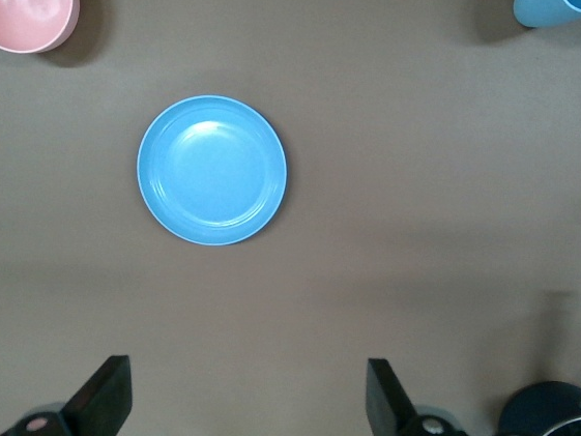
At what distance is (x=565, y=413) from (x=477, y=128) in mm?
403

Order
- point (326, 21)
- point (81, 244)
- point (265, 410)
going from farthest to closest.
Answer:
point (265, 410) > point (81, 244) > point (326, 21)

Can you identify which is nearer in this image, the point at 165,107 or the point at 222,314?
the point at 165,107

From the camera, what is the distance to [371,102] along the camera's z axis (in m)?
0.532

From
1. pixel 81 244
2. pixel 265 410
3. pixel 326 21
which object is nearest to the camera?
pixel 326 21

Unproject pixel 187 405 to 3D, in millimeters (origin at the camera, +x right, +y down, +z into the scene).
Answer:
(-162, 296, 623)

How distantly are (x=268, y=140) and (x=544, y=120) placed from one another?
36.6 centimetres

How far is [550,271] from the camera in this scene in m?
0.580

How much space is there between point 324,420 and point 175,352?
0.258m

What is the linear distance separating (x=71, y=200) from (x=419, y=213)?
0.489 metres

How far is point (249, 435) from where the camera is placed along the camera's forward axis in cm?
63.4

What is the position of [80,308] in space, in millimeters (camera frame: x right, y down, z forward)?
(-316, 135, 588)

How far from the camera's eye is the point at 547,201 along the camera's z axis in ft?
1.836

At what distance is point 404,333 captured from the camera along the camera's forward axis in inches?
23.54

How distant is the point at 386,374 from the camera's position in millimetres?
132

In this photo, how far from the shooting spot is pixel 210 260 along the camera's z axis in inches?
22.62

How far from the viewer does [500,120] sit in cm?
53.7

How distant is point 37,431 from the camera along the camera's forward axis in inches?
3.92

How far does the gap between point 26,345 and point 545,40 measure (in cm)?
85.1

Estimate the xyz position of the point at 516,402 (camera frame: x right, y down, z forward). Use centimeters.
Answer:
(33.9, 27.7, 60.3)

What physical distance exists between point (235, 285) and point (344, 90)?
31.0cm

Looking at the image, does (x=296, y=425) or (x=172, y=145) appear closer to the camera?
(x=172, y=145)

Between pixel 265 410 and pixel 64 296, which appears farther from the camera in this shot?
pixel 265 410
